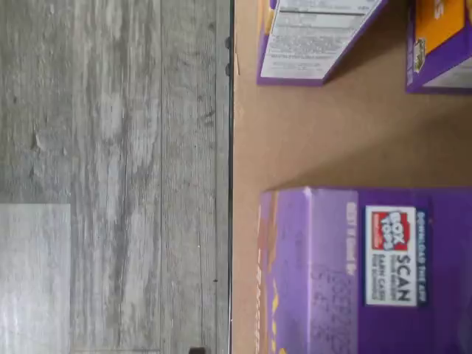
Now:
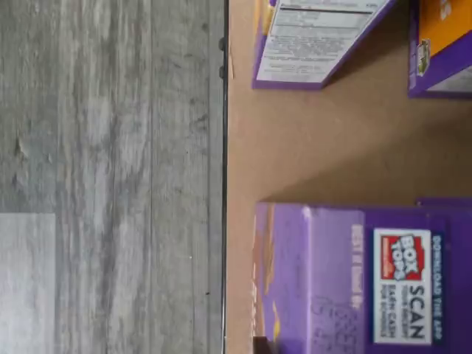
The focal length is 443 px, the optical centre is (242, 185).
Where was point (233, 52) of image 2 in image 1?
[238, 51]
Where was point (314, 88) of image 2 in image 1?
[316, 84]
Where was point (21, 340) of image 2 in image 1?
[38, 324]
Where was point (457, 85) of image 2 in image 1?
[451, 81]
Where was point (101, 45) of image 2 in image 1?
[113, 44]
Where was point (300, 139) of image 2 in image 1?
[302, 132]
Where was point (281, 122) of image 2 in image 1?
[284, 117]
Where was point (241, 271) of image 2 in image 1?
[246, 257]
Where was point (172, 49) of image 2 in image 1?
[180, 47]
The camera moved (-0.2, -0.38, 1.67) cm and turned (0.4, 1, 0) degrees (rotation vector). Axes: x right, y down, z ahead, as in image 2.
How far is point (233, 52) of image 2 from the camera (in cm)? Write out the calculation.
Same point in image 1: (238, 51)
Lens distortion: small
With the camera's turn undone = (238, 51) rotated by (-0.4, -1, 0) degrees = (230, 54)
Disparity in x = 230 - 233 = -3 px, too small to triangulate
Depth by eye ~ 30.4 cm
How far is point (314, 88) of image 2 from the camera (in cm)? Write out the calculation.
Same point in image 1: (316, 84)
Lens distortion: small
With the camera's turn undone = (316, 84) rotated by (-0.4, -1, 0) degrees = (308, 88)
Disparity in x = 308 - 314 = -6 px, too small to triangulate
Depth by eye ~ 29.9 cm
